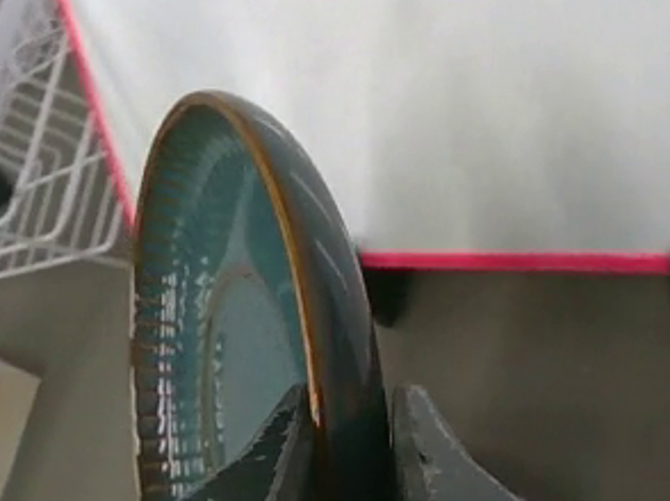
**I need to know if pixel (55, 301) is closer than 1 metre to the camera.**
Yes

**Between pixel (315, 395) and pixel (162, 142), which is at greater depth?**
Pixel (162, 142)

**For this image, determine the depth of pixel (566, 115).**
0.264 metres

